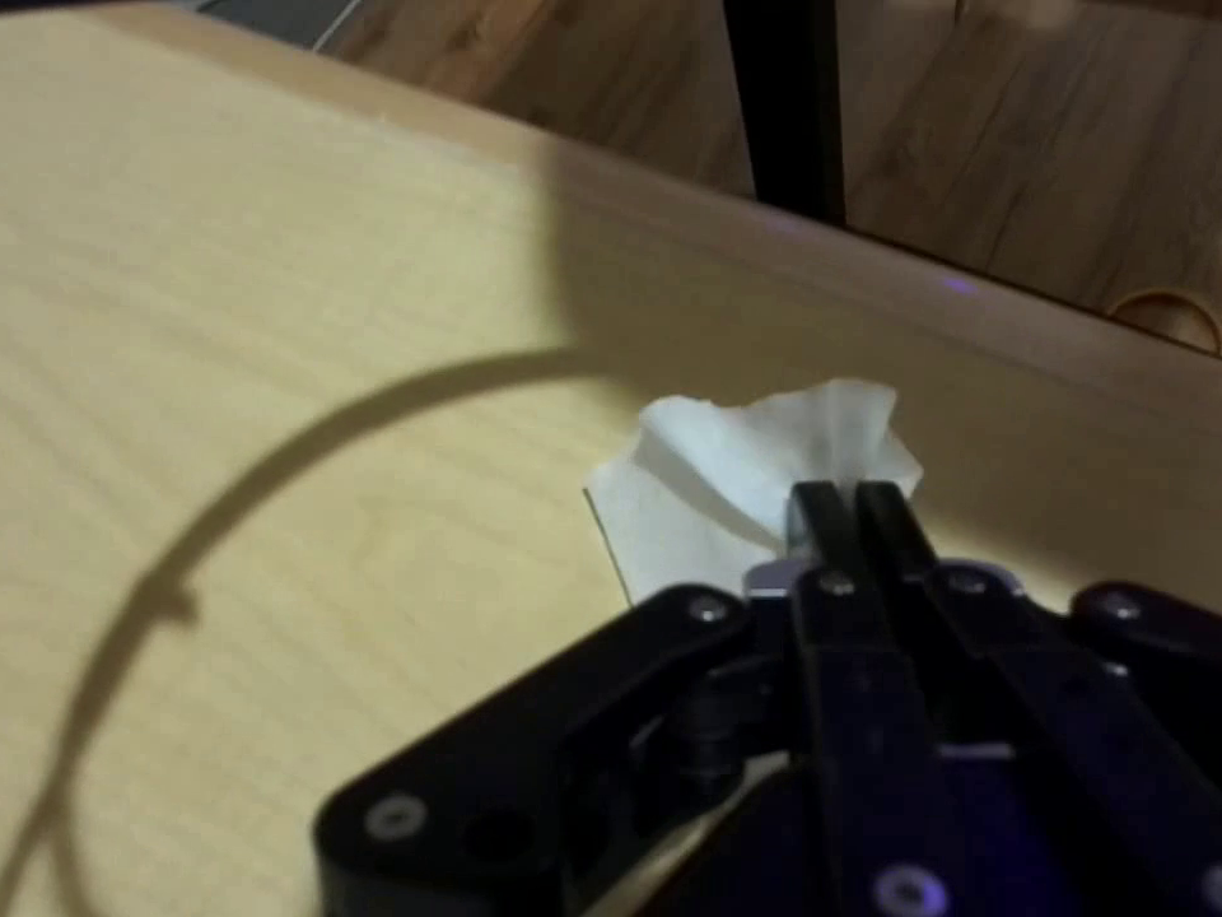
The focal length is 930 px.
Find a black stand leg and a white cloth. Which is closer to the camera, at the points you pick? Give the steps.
Black stand leg: pixel (789, 144), depth ~ 86.3 cm
White cloth: pixel (688, 494), depth ~ 18.3 cm
Comparison: 18.3 < 86.3
Answer: white cloth
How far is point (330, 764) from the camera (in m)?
0.202
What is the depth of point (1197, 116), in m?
1.142
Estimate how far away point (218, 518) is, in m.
0.234
